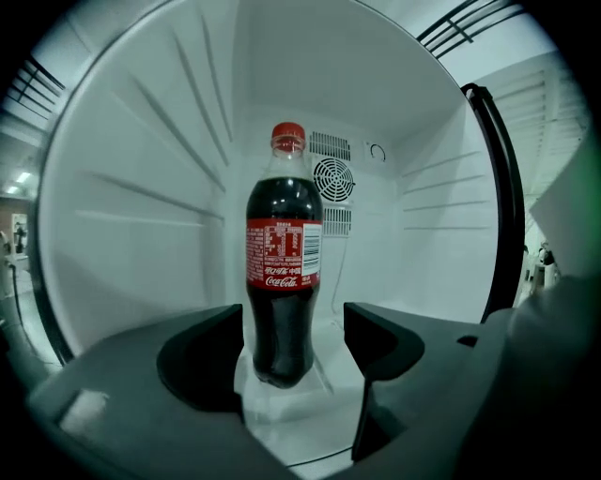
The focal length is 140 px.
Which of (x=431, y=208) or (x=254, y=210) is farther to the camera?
(x=431, y=208)

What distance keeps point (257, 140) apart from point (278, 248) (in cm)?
21.6

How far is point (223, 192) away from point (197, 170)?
91mm

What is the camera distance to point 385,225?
289 millimetres

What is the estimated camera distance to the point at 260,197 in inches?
3.81

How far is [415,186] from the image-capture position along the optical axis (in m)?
0.25

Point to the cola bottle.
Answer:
(285, 272)

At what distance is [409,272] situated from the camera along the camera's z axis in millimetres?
261

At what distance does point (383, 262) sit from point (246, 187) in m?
0.32

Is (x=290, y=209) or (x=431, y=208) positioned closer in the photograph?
(x=290, y=209)

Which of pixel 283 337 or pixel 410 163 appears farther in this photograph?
pixel 410 163

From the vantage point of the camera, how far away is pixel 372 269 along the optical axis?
0.948ft

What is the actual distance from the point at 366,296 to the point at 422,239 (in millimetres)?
171

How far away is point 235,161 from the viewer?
19.7 cm

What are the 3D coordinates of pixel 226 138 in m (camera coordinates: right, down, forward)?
(-0.100, -0.136, 0.156)

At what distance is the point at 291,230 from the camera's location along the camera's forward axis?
0.09 meters

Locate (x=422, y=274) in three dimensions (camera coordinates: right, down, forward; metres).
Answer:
(0.249, 0.073, 0.233)

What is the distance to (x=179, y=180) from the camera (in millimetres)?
73
